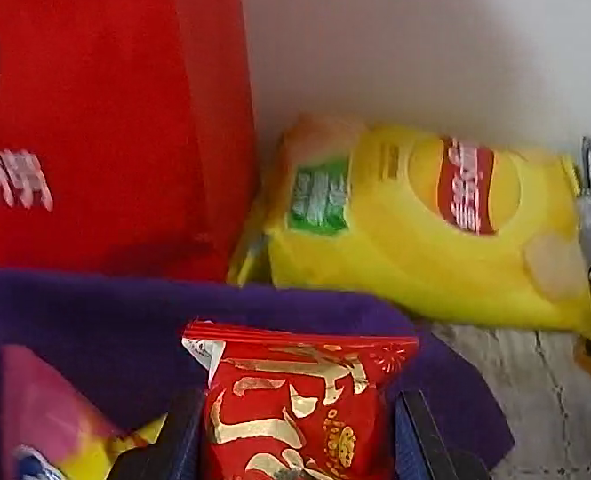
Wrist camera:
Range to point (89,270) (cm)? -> That's 23 centimeters.
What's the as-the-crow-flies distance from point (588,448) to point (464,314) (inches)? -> Around 3 inches, point to point.
